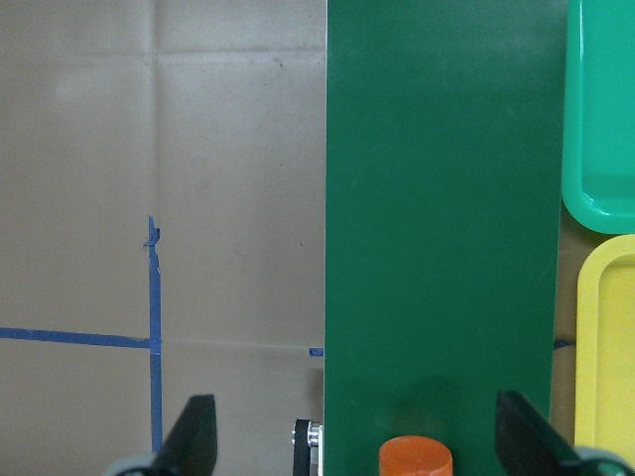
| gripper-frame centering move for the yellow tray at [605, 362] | 0.210 m to the right, 0.057 m down |
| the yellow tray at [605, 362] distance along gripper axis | 0.191 m |
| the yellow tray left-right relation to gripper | right |
